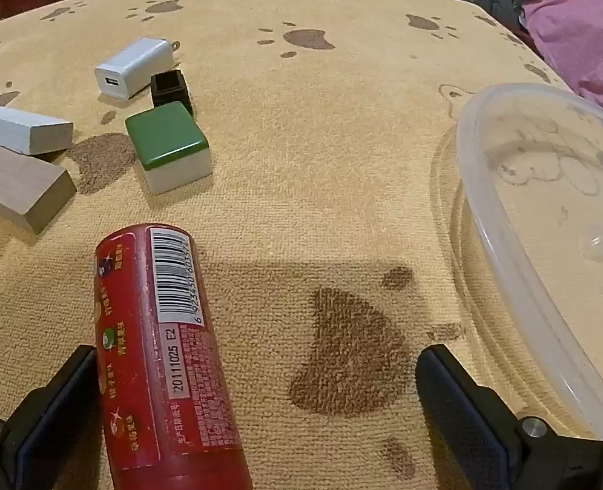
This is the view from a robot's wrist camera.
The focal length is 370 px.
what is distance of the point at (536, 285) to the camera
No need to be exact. 4 inches
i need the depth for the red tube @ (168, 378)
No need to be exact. 3 inches
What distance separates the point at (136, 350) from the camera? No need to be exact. 3 inches
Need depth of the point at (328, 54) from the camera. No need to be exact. 9 inches
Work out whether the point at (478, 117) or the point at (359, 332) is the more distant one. the point at (478, 117)
